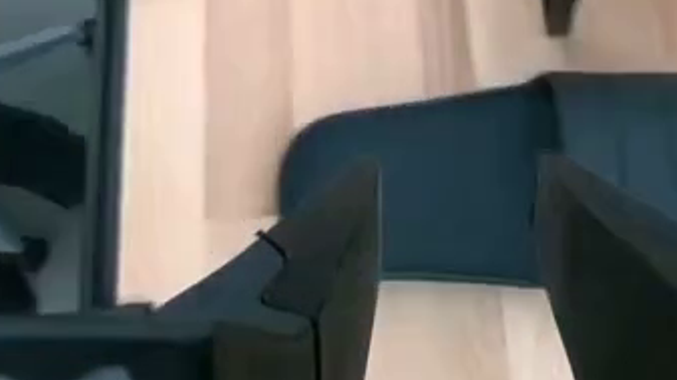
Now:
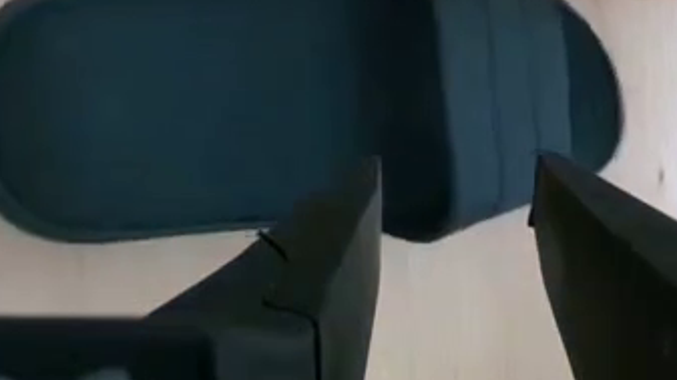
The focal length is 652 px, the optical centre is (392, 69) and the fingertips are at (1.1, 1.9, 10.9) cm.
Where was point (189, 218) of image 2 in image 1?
[405, 266]
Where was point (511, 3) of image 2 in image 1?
[648, 97]
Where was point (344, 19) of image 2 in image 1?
[516, 123]
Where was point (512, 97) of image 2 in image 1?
[644, 174]
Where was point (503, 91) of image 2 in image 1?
[631, 169]
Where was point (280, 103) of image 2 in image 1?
[470, 187]
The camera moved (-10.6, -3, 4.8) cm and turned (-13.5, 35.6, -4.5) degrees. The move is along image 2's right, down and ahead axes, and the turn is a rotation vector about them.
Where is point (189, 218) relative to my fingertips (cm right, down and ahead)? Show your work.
Same point in image 1: (405, 266)
Lens distortion: small
Without the rotation = (405, 266) rotated by (13.5, -35.6, 4.5) degrees = (-60, 108)
Shift in x = -60 - 189 = -249 px
Pixels from centre = -60 - 392 = -452 px
Depth = (focal length * move right - pixels from centre * move ahead) / shift = (652 * (-10.6) - (-452) * 4.8) / (-249) = (-6911.2 - (-2169.6)) / (-249) = -4741.6 / (-249) = 19.0 cm
Right of the camera = (x - centre x) * depth / focal length = (189 - 392) * 19.0 / 652 = -5.9 cm
Down from the camera = (y - centre y) * depth / focal length = (218 - 69) * 19.0 / 652 = 4.3 cm
Offset = (right, down, depth) - fingertips = (-5.9, 4.3, 19.0) - (1.1, 1.9, 10.9) = (-7.0, 2.4, 8.1) cm
Between the fingers? no
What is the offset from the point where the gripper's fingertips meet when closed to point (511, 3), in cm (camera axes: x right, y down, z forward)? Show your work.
Same point in image 1: (648, 97)
Lens distortion: small
Without the rotation = (648, 97) rotated by (13.5, -35.6, 4.5) degrees = (230, -58)
Shift in x = 230 - 511 = -281 px
Pixels from centre = 230 - 392 = -162 px
Depth = (focal length * move right - pixels from centre * move ahead) / shift = (652 * (-10.6) - (-162) * 4.8) / (-281) = (-6911.2 - (-777.6)) / (-281) = -6133.6 / (-281) = 21.8 cm
Right of the camera = (x - centre x) * depth / focal length = (511 - 392) * 21.8 / 652 = 4.0 cm
Down from the camera = (y - centre y) * depth / focal length = (3 - 69) * 21.8 / 652 = -2.2 cm
Offset = (right, down, depth) - fingertips = (4.0, -2.2, 21.8) - (1.1, 1.9, 10.9) = (2.9, -4.1, 10.9) cm
Between the fingers? no
